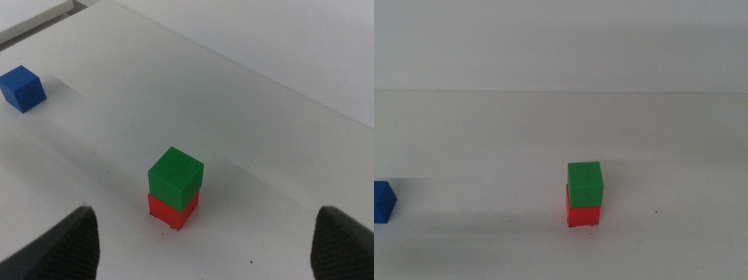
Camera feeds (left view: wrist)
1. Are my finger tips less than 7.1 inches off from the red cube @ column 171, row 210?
Nope.
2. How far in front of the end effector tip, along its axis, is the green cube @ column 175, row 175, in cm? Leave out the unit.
27.3
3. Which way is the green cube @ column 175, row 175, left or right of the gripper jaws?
left
